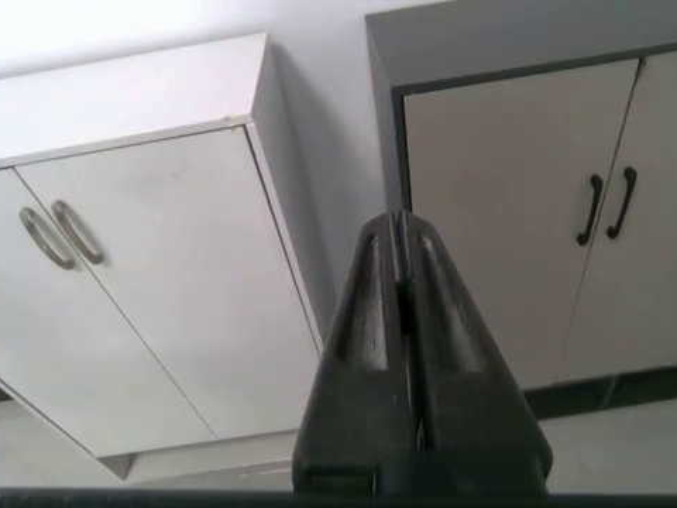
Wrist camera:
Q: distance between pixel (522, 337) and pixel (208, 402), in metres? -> 0.695 metres
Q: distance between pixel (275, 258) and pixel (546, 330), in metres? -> 0.609 metres
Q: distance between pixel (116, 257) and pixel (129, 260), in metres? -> 0.017 metres
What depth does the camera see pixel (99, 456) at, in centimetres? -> 111.3 centimetres
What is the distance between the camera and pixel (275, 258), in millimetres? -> 726 millimetres
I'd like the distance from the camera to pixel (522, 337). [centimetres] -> 97.0 centimetres
